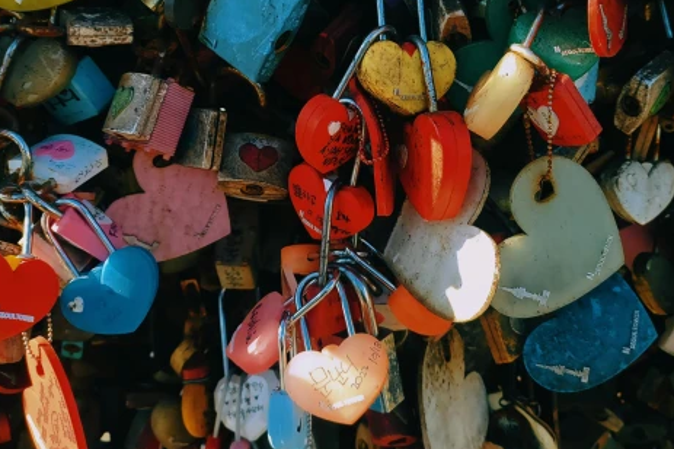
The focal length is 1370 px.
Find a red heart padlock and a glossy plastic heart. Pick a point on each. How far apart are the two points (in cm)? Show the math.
Red heart padlock: pixel (435, 155), depth ≈ 61.0 cm
Glossy plastic heart: pixel (556, 241), depth ≈ 65.3 cm
Difference across the image ≈ 7.4 cm
Depth difference = 65.3 - 61.0 = 4.3 cm
Total distance = √(difference across the image² + depth difference²) = √(7.4² + 4.3²) = 8.6 cm
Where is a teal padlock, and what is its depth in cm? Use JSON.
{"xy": [254, 18], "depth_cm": 63.5}
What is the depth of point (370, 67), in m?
0.61
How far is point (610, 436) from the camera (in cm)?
78.2
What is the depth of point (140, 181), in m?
0.68
